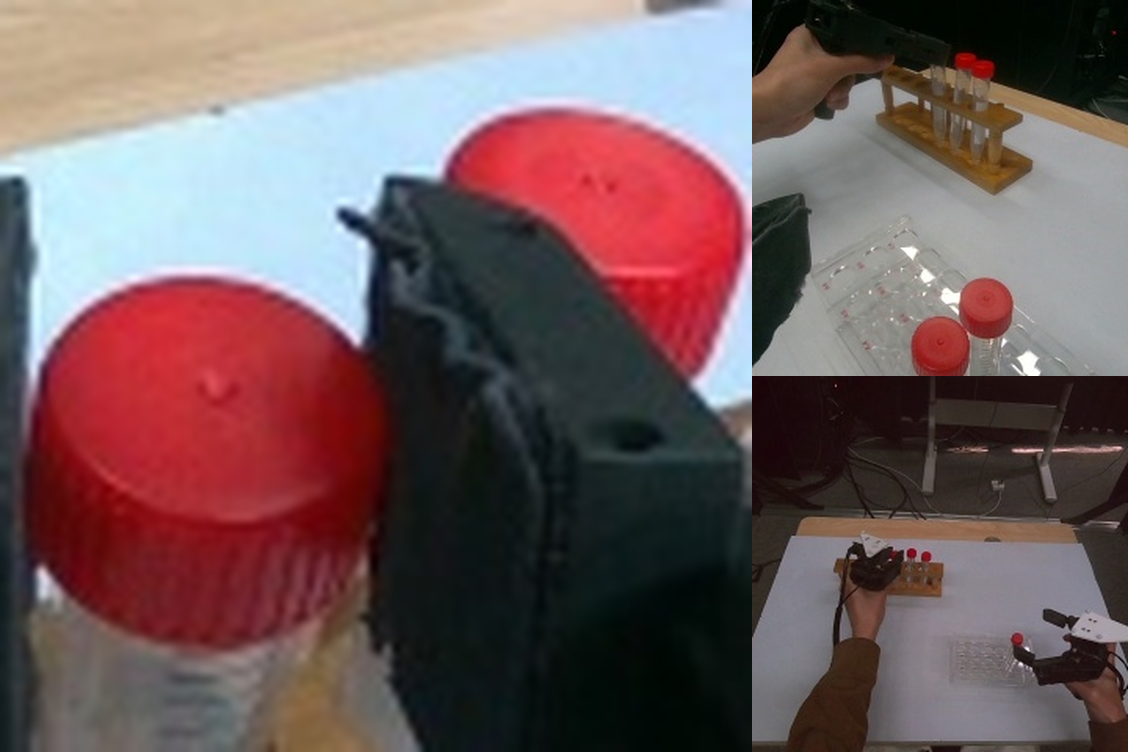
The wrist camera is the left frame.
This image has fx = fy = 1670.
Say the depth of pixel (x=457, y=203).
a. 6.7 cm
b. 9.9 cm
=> b.
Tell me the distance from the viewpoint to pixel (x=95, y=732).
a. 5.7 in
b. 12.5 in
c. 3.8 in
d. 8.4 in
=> c.
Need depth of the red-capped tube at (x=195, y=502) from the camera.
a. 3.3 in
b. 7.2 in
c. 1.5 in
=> a.
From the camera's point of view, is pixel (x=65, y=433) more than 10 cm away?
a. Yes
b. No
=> b.
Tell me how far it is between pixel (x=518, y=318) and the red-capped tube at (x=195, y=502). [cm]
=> 1.8 cm
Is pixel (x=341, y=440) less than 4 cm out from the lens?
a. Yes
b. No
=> b.
